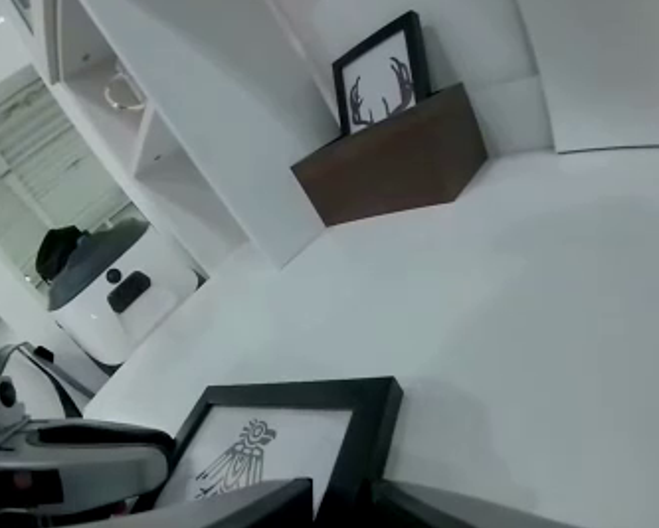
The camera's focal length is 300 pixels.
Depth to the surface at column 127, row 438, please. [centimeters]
13.8 centimeters
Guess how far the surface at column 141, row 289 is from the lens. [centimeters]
100.4 centimeters
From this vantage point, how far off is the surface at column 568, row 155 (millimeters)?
260 millimeters
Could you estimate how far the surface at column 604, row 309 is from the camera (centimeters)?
10.9 centimeters
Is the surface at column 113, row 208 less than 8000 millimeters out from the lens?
yes
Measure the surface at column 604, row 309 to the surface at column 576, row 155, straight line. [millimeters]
229 millimeters
